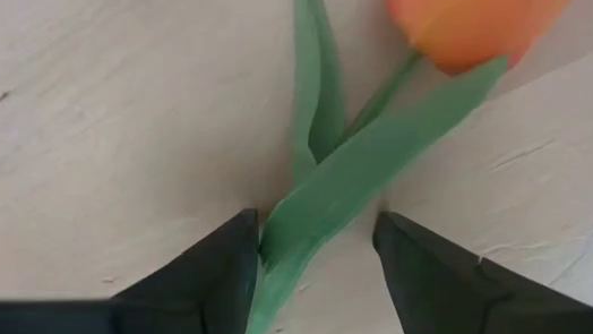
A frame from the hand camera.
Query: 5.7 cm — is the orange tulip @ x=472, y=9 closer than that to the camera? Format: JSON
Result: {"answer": false}
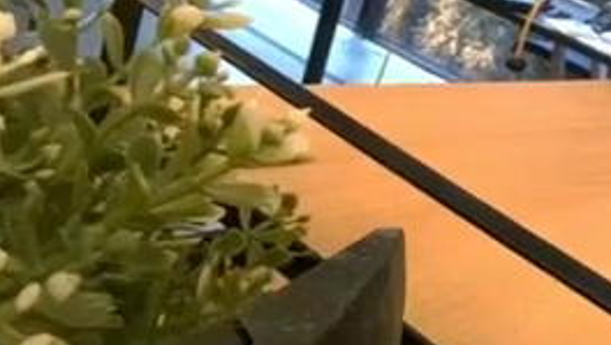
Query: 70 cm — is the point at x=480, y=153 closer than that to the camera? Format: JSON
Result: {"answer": true}
